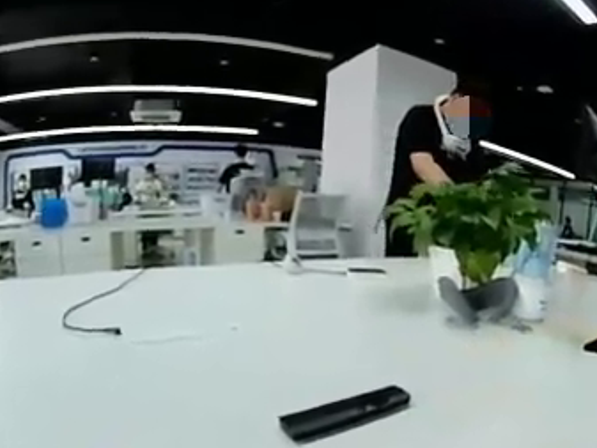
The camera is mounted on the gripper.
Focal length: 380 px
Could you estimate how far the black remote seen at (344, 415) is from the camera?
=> 33.6 cm
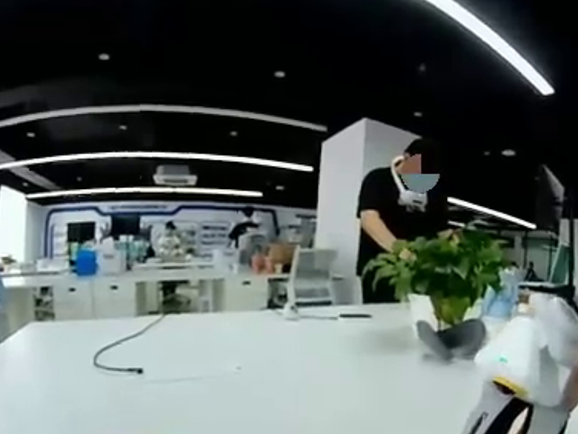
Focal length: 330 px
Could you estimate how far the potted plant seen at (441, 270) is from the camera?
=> 70.5 cm
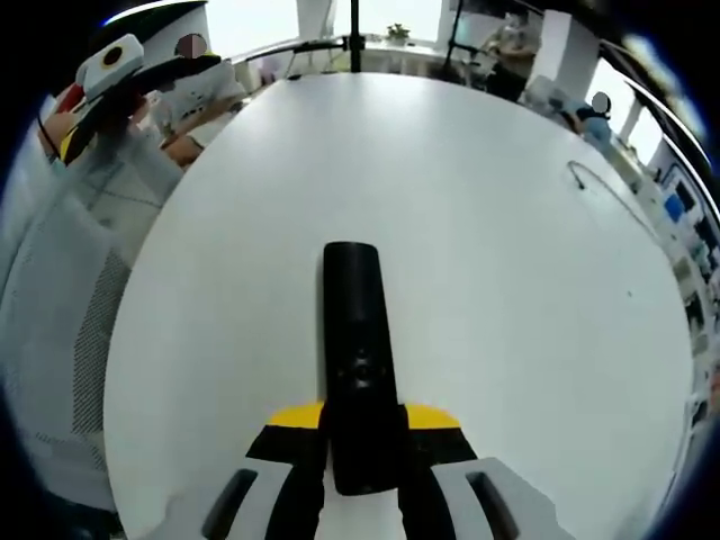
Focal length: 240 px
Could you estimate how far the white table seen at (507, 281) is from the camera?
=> 16.0 cm
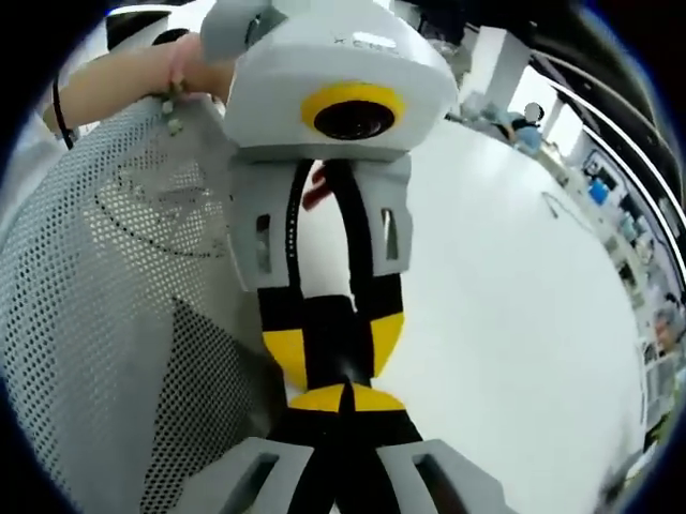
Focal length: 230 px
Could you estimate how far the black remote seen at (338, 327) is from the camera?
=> 13.2 cm
